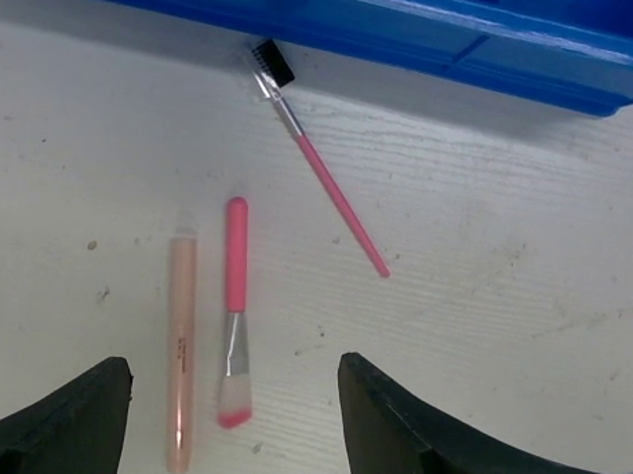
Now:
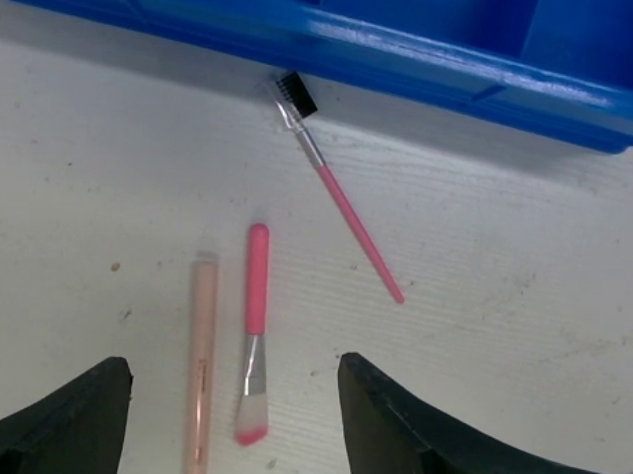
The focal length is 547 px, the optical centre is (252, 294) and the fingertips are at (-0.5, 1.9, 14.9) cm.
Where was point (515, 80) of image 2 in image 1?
[497, 31]
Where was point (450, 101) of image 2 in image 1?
[431, 64]
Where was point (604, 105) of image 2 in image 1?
[596, 53]
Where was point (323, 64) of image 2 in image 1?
[299, 28]
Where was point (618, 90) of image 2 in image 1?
[610, 36]
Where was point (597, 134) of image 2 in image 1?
[586, 95]
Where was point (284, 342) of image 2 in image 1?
[266, 320]
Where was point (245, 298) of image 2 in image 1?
[224, 275]
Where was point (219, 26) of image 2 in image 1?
out of view
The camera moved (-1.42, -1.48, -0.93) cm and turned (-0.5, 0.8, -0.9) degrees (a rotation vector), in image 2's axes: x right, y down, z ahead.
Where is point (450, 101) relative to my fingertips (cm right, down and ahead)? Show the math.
In image 1: (431, 64)
Lens distortion: small
Without the rotation = (431, 64) rotated by (0.5, -0.8, 0.9) degrees = (427, 62)
Shift in y = 62 − 101 = -39 px
Pixels from centre = 62 − 294 = -232 px
Depth = (focal length × move down − pixels from centre × move ahead) / shift = (547 × (-1.48) − (-232) × (-0.93)) / (-39) = (-809.56 − 215.76) / (-39) = -1025.32 / (-39) = 26.3 cm
Right of the camera = (x − centre x) × depth / focal length = (450 − 252) × 26.3 / 547 = 9.5 cm
Down from the camera = (y − centre y) × depth / focal length = (101 − 294) × 26.3 / 547 = -9.3 cm
From the fingertips = (right, down, depth) − fingertips = (9.5, -9.3, 26.3) − (-0.5, 1.9, 14.9) = (10.0, -11.2, 11.4) cm
If I closed now, would that point be between the fingertips? no
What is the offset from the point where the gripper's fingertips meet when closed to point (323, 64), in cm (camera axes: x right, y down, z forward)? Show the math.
In image 1: (299, 28)
Lens distortion: small
Without the rotation = (299, 28) rotated by (0.5, -0.8, 0.9) degrees = (296, 23)
Shift in y = 23 − 64 = -41 px
Pixels from centre = 23 − 294 = -271 px
Depth = (focal length × move down − pixels from centre × move ahead) / shift = (547 × (-1.48) − (-271) × (-0.93)) / (-41) = (-809.56 − 252.03) / (-41) = -1061.59 / (-41) = 25.9 cm
Right of the camera = (x − centre x) × depth / focal length = (323 − 252) × 25.9 / 547 = 3.4 cm
Down from the camera = (y − centre y) × depth / focal length = (64 − 294) × 25.9 / 547 = -10.9 cm
From the fingertips = (right, down, depth) − fingertips = (3.4, -10.9, 25.9) − (-0.5, 1.9, 14.9) = (3.9, -12.8, 11.0) cm
If I closed now, would that point be between the fingertips? no
